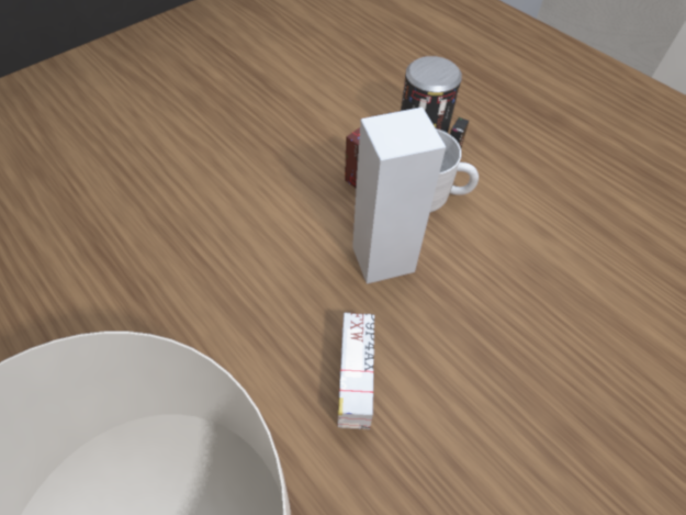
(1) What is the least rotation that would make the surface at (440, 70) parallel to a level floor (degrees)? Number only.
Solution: 0
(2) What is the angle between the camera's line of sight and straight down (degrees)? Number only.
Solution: 35
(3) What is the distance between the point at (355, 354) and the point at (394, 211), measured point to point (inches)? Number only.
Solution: 5.5
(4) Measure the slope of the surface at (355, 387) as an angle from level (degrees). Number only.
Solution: 0
